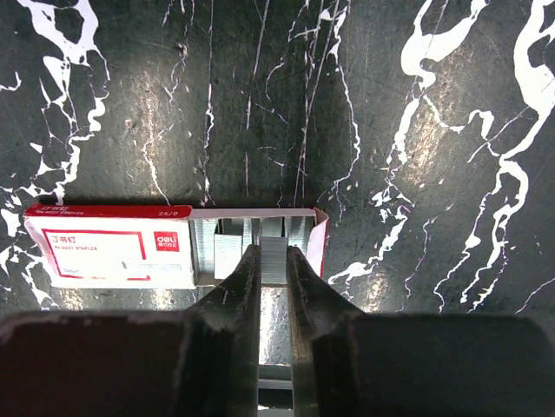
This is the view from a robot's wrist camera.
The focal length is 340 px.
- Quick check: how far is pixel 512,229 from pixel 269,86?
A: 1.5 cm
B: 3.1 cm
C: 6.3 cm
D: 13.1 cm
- D
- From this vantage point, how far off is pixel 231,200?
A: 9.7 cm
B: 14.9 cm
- B
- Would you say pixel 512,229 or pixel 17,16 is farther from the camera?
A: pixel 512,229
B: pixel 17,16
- A
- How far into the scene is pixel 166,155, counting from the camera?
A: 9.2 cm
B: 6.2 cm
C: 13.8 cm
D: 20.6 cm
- C
